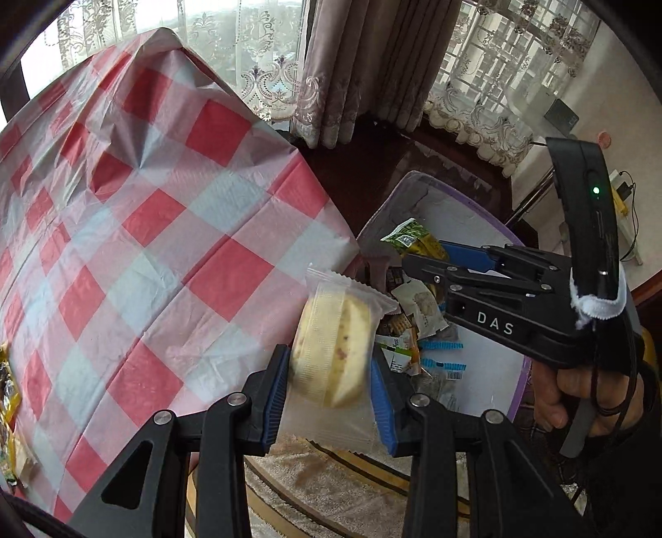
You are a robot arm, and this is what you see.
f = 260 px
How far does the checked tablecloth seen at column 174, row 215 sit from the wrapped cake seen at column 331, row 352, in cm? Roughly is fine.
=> 20cm
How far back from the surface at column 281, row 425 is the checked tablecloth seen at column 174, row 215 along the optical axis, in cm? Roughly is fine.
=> 10cm
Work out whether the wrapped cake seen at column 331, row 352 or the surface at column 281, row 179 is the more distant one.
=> The surface at column 281, row 179
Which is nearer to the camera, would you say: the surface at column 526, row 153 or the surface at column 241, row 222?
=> The surface at column 241, row 222
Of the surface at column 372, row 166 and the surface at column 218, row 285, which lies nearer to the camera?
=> The surface at column 218, row 285
